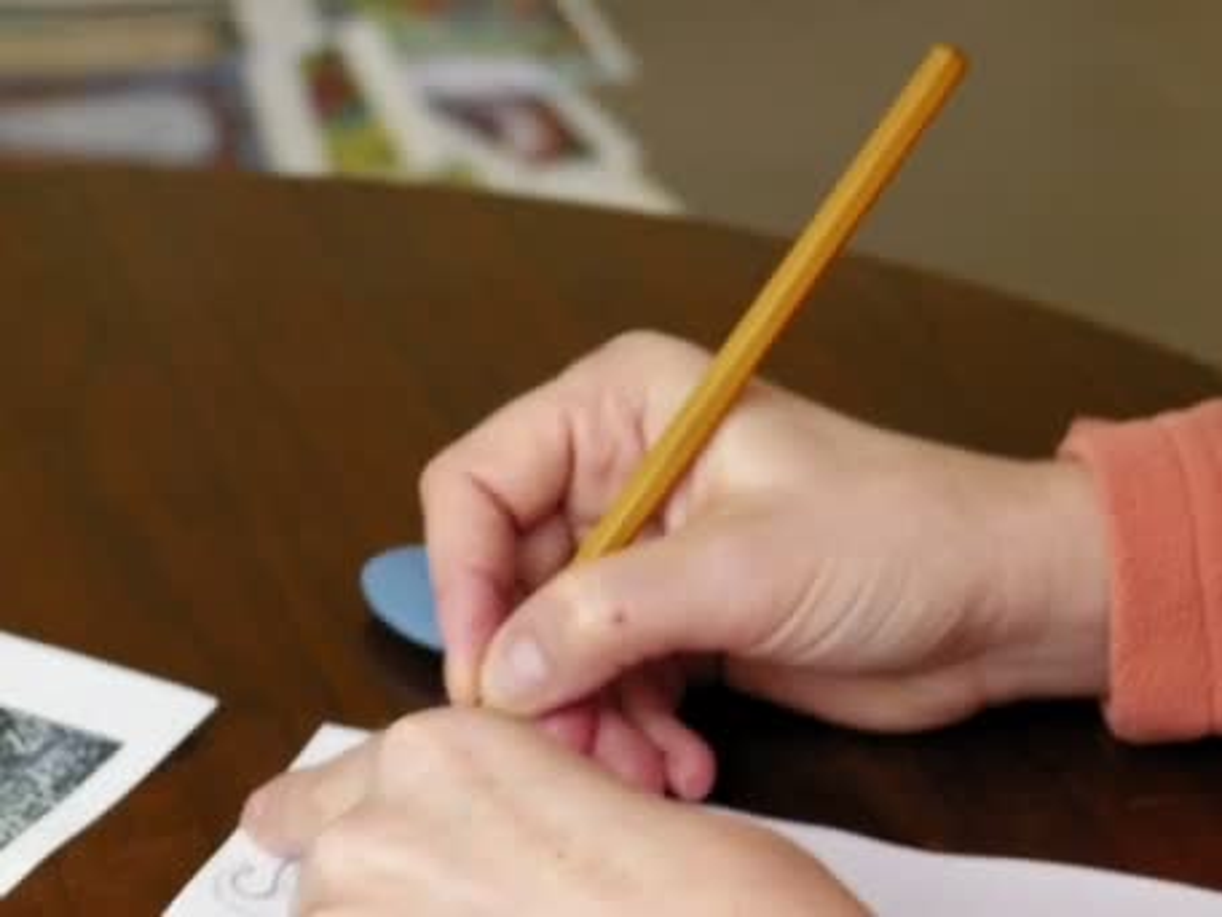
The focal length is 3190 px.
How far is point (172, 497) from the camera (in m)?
0.678
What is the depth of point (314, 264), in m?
0.767
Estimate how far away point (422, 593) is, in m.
0.649
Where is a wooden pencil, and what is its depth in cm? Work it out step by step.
Location: (778, 298)
Opposite edges: (580, 561), (955, 52)
Apparent size = √((955 − 580)² + (561 − 52)²) = 632 px
Real size ≈ 12.5 cm
Distance = focal length × real size ÷ apparent size = 3190 × 12.5 ÷ 632 = 63.1 cm
